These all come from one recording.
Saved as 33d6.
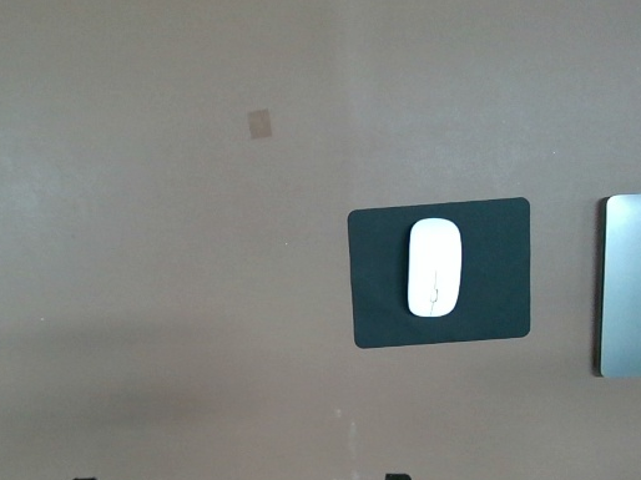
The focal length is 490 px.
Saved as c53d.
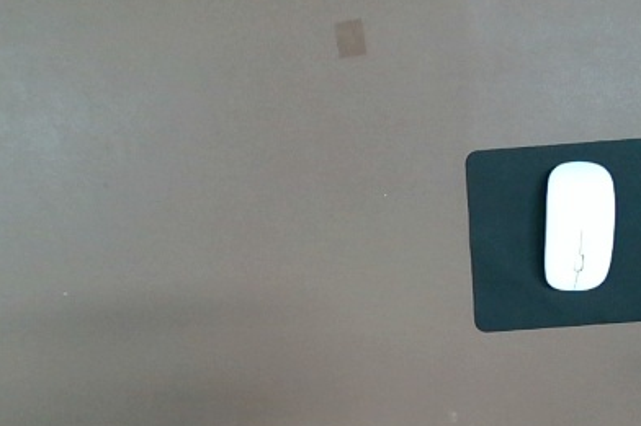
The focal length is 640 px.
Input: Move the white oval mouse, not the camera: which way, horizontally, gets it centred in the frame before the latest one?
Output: left
